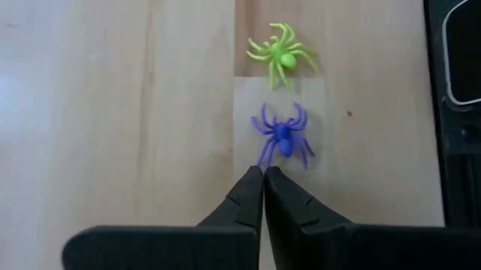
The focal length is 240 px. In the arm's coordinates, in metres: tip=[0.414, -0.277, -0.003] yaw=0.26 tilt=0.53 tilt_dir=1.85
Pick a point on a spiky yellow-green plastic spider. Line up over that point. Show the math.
Spiky yellow-green plastic spider: pixel (279, 52)
Where the gripper would land: (264, 179)
Gap right in the image ≈ 0.008 m
Gap up in the image ≈ 0.060 m
Image right, in the arm's axes = (cos(yaw), sin(yaw)) = (cos(0.26), sin(0.26)) = (0.966, 0.257)
Image up, in the arm's axes = (-sin(yaw), cos(yaw)) = (-0.257, 0.966)
Move = gap right × image right + gap up × image up = 0.008 × (0.966, 0.257) + 0.060 × (-0.257, 0.966) = (-0.008, 0.060) m
Target = tip + move = (0.414, -0.277) + (-0.008, 0.060) = (0.406, -0.217) m
Distance to move = √((-0.008)² + 0.060²) = 0.061 m
Already lined up (within 0.02 m)? 0.061 ≥ 0.02, so no
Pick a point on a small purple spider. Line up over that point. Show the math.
Small purple spider: pixel (289, 139)
Where the gripper would land: (264, 179)
Gap right in the image ≈ 0.011 m
Gap up in the image ≈ 0.018 m
Image right, in the arm's axes = (cos(yaw), sin(yaw)) = (cos(0.26), sin(0.26)) = (0.966, 0.257)
Image up, in the arm's axes = (-sin(yaw), cos(yaw)) = (-0.257, 0.966)
Move = gap right × image right + gap up × image up = 0.011 × (0.966, 0.257) + 0.018 × (-0.257, 0.966) = (0.006, 0.020) m
Target = tip + move = (0.414, -0.277) + (0.006, 0.020) = (0.420, -0.257) m
Distance to move = √(0.006² + 0.020²) = 0.021 m
Already lined up (within 0.02 m)? 0.021 ≥ 0.02, so no
